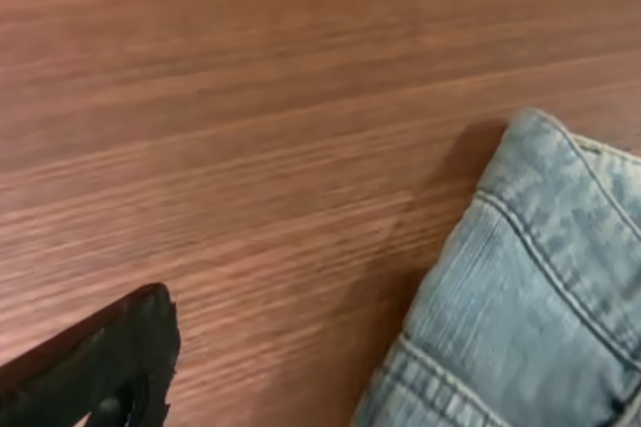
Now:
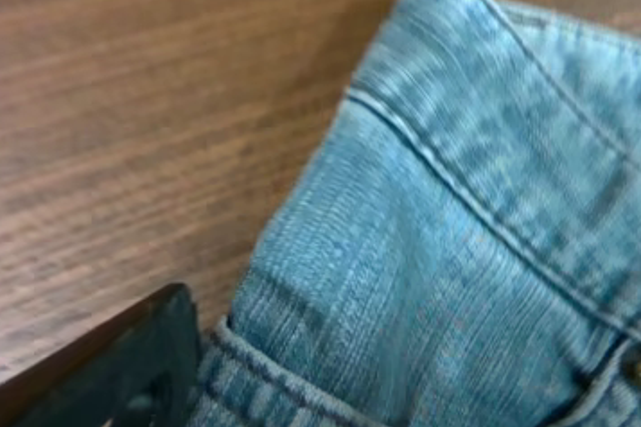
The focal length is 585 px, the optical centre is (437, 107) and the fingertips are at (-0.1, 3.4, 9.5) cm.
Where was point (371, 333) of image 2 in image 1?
[489, 356]
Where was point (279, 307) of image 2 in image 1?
[435, 331]
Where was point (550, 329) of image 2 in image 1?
[597, 368]
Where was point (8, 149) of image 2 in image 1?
[246, 212]
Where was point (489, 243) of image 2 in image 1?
[559, 303]
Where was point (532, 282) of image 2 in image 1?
[586, 334]
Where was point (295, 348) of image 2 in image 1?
[446, 359]
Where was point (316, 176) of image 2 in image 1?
[462, 248]
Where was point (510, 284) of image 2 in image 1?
[572, 334]
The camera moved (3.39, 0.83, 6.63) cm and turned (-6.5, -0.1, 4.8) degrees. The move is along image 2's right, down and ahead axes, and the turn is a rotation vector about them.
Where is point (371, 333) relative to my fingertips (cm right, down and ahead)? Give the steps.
Match in image 1: (489, 356)
Lens distortion: small
With the camera's turn undone = (489, 356) rotated by (6.5, 0.1, -4.8) degrees = (505, 276)
Disparity in x = 505 - 371 = 134 px
Pixels from centre = 505 - 437 = 68 px
Depth = (focal length * move right - pixels from centre * move ahead) / disparity = (585 * 3.39 - 68 * 6.63) / 134 = (1983.15 - 450.84) / 134 = 1532.31 / 134 = 11.4 cm
Right of the camera = (x - centre x) * depth / focal length = (371 - 437) * 11.4 / 585 = -1.3 cm
Down from the camera = (y - centre y) * depth / focal length = (333 - 107) * 11.4 / 585 = 4.4 cm
From the fingertips = (right, down, depth) - fingertips = (-1.3, 4.4, 11.4) - (-0.1, 3.4, 9.5) = (-1.2, 1.0, 1.9) cm
Between the fingers? maybe
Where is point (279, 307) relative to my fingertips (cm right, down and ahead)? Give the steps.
Match in image 1: (435, 331)
Lens distortion: small
With the camera's turn undone = (435, 331) rotated by (6.5, 0.1, -4.8) degrees = (451, 257)
Disparity in x = 451 - 279 = 172 px
Pixels from centre = 451 - 437 = 14 px
Depth = (focal length * move right - pixels from centre * move ahead) / disparity = (585 * 3.39 - 14 * 6.63) / 172 = (1983.15 - 92.82) / 172 = 1890.33 / 172 = 11.0 cm
Right of the camera = (x - centre x) * depth / focal length = (279 - 437) * 11.0 / 585 = -3.0 cm
Down from the camera = (y - centre y) * depth / focal length = (307 - 107) * 11.0 / 585 = 3.8 cm
From the fingertips = (right, down, depth) - fingertips = (-3.0, 3.8, 11.0) - (-0.1, 3.4, 9.5) = (-2.9, 0.4, 1.5) cm
Between the fingers? maybe
